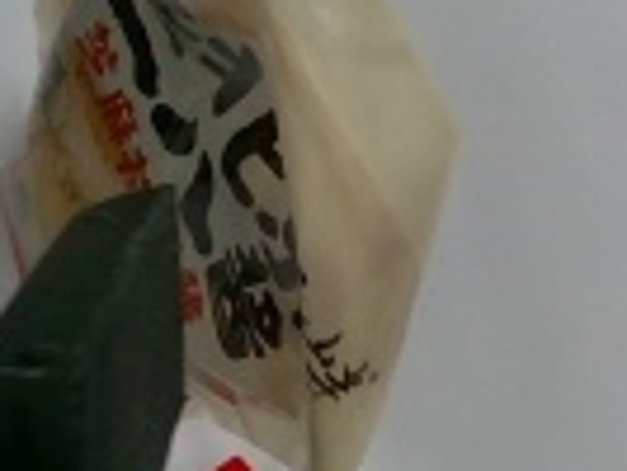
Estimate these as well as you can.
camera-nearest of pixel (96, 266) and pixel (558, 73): pixel (96, 266)
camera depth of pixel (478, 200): 10.8 in
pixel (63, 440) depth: 2.9 in
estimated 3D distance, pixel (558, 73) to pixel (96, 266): 9.1 in
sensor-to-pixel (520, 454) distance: 10.0 in
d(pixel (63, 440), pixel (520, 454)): 7.8 in
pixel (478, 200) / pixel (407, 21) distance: 2.2 in
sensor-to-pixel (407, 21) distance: 11.3 in
